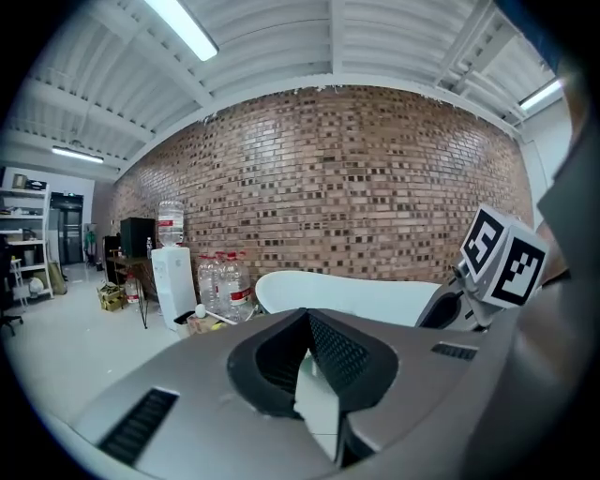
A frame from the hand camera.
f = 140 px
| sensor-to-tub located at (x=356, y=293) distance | 96.9 cm |
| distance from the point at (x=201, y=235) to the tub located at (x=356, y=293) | 153.2 cm |
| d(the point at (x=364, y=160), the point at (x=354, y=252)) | 75.0 cm |
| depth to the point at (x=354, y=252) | 106.3 cm |
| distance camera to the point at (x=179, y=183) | 130.0 cm |
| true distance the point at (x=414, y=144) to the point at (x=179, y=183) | 249.5 cm |
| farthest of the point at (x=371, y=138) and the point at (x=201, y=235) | The point at (x=201, y=235) |
